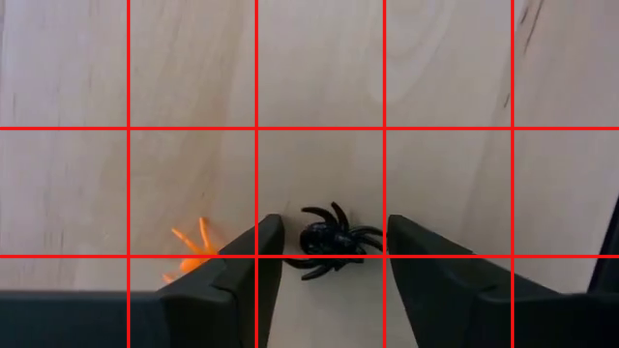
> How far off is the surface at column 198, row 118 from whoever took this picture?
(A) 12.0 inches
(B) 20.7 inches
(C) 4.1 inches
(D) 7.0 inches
C
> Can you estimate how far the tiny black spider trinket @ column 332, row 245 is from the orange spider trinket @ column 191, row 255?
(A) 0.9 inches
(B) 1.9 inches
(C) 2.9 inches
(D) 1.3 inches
B
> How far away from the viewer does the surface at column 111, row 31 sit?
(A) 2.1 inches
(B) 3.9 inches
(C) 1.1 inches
B
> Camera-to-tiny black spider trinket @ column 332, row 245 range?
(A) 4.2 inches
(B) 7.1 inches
A
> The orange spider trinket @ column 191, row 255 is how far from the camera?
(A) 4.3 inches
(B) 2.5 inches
A
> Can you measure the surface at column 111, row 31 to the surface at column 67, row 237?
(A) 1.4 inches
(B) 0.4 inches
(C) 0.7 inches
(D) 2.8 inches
D
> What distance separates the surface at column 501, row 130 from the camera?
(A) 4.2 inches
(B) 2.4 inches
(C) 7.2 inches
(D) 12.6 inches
A
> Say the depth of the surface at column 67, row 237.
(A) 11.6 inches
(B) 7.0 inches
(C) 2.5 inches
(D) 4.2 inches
D
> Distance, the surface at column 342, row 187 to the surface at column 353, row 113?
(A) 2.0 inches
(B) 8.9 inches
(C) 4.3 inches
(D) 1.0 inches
D
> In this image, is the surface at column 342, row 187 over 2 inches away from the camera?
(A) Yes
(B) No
A
